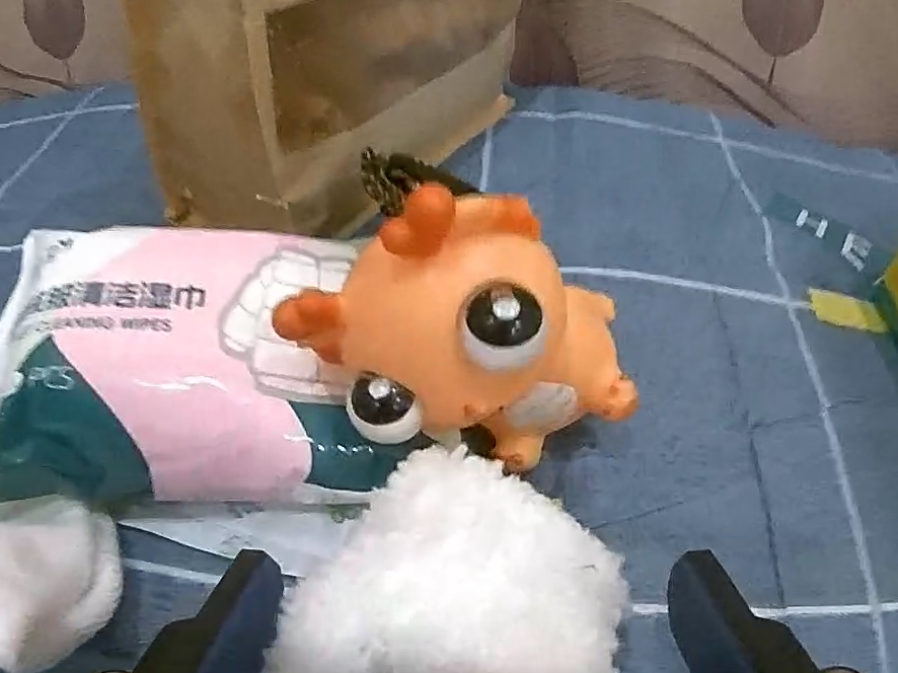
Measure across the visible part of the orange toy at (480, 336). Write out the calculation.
Real span: about 5.0 cm
Edges: (366, 434), (559, 271)
Span in pixels = sqrt((559 - 366)^2 + (434 - 271)^2) = 253 px
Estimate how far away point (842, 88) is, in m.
0.302
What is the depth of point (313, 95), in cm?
17.3
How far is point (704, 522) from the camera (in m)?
0.159
